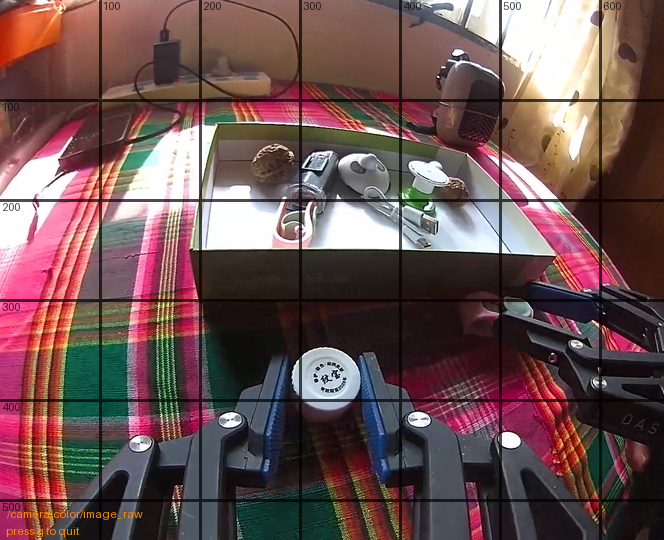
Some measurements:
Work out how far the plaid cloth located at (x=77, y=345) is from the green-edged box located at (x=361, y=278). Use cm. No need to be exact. The green-edged box located at (x=361, y=278) lies at a distance from the plaid cloth located at (x=77, y=345) of about 15 cm.
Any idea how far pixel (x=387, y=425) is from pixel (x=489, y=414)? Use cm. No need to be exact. The distance of pixel (x=387, y=425) from pixel (x=489, y=414) is about 9 cm.
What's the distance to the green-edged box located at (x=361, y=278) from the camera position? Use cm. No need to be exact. The green-edged box located at (x=361, y=278) has a depth from the camera of 15 cm.
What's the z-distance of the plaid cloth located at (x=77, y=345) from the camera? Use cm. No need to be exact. Measured from the camera, the plaid cloth located at (x=77, y=345) is 11 cm away.
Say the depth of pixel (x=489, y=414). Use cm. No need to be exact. Pixel (x=489, y=414) sits 13 cm from the camera.
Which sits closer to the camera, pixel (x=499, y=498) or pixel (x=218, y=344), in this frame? Of pixel (x=499, y=498) and pixel (x=218, y=344), the lower depth value goes to pixel (x=499, y=498).
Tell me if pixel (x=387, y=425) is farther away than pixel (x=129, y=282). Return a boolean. false
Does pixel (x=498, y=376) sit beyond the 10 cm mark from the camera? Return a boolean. true
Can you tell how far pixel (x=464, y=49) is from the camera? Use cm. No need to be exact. The z-distance from the camera to pixel (x=464, y=49) is 50 cm.
